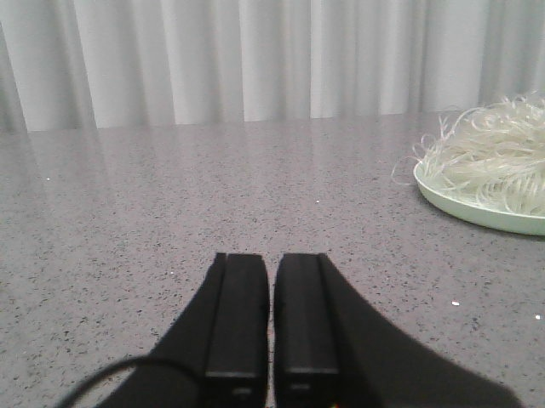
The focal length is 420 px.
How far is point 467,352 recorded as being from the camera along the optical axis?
0.725 feet

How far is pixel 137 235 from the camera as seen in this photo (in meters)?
0.37

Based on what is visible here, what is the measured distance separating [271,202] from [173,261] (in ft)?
0.42

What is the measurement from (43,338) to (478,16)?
2.566ft

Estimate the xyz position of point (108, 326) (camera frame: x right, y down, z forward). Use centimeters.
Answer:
(-10.0, 8.6, 25.6)

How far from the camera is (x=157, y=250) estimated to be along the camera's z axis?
341 mm

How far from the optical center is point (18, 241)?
1.217 ft

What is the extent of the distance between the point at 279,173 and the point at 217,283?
1.323 feet

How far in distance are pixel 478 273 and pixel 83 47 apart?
714 mm

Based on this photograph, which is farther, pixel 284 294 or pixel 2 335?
pixel 2 335

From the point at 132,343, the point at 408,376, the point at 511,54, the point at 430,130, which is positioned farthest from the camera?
the point at 511,54

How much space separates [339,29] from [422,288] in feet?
1.92

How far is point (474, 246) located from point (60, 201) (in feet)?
1.34

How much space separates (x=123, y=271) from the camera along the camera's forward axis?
0.31 metres

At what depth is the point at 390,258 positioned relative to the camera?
0.31 metres

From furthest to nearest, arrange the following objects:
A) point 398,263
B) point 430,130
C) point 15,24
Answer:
point 15,24 > point 430,130 > point 398,263

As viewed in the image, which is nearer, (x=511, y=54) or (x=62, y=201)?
(x=62, y=201)

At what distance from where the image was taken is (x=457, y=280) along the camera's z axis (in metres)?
0.28

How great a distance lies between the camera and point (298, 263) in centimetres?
11.2

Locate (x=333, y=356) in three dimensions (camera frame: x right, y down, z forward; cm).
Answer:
(1.1, 3.2, 7.8)

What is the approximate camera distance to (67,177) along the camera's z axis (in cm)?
53.9

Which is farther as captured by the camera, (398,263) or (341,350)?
(398,263)

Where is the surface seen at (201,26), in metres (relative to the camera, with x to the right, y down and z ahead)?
(-0.130, -0.286, 0.758)
